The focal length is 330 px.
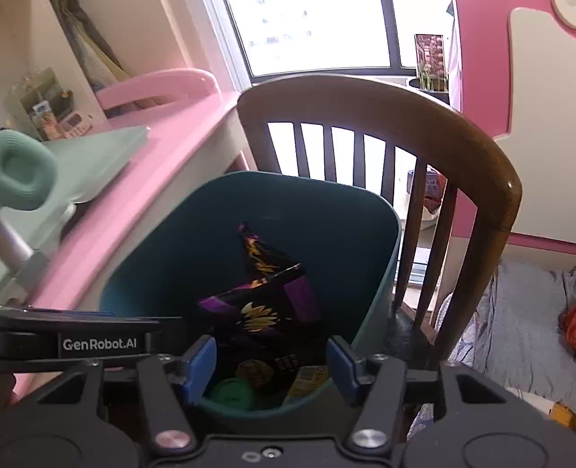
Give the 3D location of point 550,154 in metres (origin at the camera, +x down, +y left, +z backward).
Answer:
(-0.126, -0.381, -0.364)

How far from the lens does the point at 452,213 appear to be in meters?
0.364

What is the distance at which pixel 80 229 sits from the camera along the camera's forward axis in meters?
0.346

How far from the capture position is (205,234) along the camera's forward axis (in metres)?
0.364

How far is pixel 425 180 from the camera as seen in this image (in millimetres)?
392

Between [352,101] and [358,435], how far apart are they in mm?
421

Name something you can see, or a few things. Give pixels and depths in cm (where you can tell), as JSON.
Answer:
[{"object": "desk", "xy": [173, 140], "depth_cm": 46.1}, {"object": "carton", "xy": [307, 384]}, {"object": "snack bag", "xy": [267, 301], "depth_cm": 33.8}, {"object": "chair", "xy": [437, 122], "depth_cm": 31.1}, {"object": "green lid", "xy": [233, 393]}]

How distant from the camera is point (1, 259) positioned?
0.789ft

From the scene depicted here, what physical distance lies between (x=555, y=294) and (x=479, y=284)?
0.790ft

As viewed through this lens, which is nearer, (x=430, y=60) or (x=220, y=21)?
(x=220, y=21)

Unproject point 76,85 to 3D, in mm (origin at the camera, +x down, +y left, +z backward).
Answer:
(-351, 469, -591)

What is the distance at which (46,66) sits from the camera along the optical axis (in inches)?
21.73

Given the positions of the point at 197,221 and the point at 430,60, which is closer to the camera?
the point at 197,221

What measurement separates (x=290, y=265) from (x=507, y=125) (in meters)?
0.362

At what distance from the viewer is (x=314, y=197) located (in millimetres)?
332

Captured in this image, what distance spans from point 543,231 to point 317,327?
415 millimetres

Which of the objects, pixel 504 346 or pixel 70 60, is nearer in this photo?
pixel 504 346

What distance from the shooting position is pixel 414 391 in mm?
80
